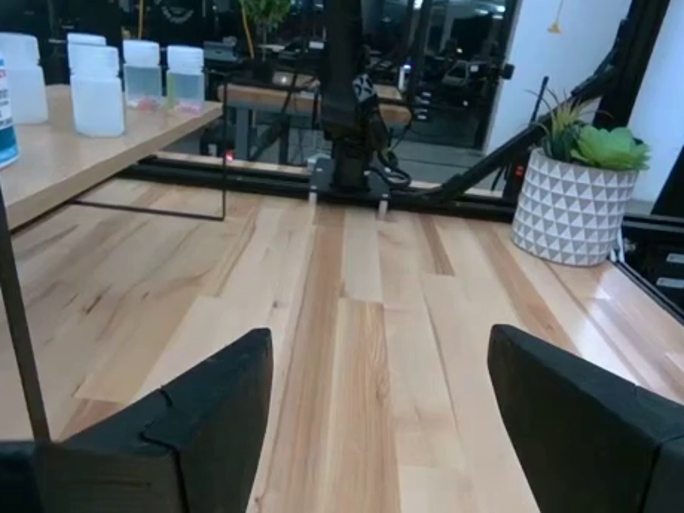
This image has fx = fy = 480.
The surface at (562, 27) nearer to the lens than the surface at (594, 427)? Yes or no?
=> no
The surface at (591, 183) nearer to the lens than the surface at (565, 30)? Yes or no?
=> yes
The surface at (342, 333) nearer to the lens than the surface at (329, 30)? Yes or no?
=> yes
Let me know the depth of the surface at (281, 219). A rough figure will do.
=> about 0.66 meters
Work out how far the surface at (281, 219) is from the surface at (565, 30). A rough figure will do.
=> about 4.16 meters
